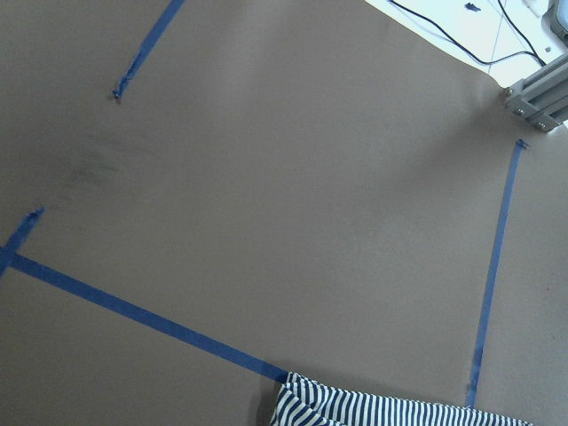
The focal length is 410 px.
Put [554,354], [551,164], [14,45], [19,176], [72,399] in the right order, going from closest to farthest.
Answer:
[72,399] → [19,176] → [14,45] → [554,354] → [551,164]

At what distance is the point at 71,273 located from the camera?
1.016 ft

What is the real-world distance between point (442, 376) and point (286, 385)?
0.497 feet

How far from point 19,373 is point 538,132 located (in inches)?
23.05

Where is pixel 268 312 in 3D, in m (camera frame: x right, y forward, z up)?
(-0.013, 0.348, -0.082)

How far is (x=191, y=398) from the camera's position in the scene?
31.3 centimetres

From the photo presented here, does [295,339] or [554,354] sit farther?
[554,354]

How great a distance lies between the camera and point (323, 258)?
0.376 meters

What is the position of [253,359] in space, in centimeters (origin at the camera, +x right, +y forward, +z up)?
(-2.5, 33.4, -11.7)

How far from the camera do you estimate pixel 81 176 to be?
1.085 feet

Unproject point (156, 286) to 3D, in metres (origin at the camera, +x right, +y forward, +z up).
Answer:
(-0.101, 0.326, -0.056)

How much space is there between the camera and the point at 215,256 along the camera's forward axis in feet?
1.138

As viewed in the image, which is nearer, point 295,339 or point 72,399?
point 72,399

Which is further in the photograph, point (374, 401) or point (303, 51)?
point (303, 51)

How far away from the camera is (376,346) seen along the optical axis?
1.209ft

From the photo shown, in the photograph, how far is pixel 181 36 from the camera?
1.284 feet

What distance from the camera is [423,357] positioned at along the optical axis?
37.9 cm

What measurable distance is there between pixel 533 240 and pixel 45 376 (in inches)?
19.13

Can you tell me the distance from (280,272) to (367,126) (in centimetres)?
18.3

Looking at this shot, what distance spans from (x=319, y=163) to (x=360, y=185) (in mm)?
47

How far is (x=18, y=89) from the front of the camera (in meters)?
0.333

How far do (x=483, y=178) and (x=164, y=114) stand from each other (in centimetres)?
34.5

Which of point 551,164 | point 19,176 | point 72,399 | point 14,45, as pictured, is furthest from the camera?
point 551,164
